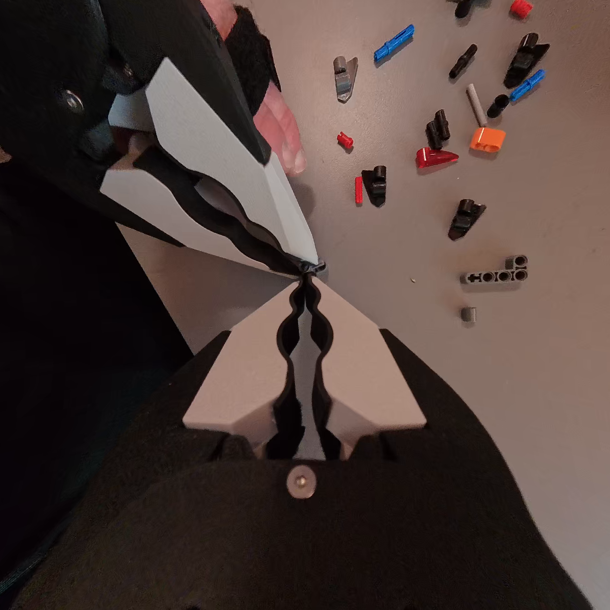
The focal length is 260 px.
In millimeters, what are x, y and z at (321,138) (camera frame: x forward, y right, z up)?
(166, 10, 108)

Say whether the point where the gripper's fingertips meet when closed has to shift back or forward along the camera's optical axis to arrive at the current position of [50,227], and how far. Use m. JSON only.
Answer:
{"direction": "forward", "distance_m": 0.041}

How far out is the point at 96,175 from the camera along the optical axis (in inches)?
4.13

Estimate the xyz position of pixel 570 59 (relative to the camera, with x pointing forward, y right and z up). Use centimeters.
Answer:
(13.7, 14.2, 13.2)

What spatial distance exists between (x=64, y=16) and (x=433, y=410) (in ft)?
0.469

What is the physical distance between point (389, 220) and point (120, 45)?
0.457ft

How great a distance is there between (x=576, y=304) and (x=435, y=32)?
0.577 feet

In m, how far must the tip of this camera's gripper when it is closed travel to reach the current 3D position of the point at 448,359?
0.102

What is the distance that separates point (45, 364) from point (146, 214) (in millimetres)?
131

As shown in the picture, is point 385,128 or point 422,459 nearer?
point 422,459

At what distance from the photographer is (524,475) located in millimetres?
154

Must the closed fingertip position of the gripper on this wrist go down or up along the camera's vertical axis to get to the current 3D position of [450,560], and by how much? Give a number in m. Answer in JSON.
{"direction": "down", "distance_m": 0.055}

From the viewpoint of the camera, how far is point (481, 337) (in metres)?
0.155

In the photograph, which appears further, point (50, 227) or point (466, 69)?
point (50, 227)

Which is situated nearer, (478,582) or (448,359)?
(478,582)

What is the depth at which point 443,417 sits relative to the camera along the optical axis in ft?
0.215

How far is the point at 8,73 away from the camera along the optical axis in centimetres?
7.8

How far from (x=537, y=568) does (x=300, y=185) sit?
0.183m

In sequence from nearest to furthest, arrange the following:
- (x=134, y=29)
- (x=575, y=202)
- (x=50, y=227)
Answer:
(x=134, y=29) → (x=575, y=202) → (x=50, y=227)

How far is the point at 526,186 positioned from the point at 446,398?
0.147m

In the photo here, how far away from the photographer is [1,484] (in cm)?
14.4

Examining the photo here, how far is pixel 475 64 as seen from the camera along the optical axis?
146 millimetres

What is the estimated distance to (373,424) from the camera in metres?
0.064

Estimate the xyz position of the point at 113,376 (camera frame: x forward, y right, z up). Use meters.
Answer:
(0.191, -0.143, -0.053)

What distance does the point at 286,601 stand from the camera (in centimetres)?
3.7

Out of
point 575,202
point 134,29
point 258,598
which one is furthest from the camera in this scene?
point 575,202

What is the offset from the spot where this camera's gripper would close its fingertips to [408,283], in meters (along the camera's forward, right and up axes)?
(0.009, 0.065, -0.002)
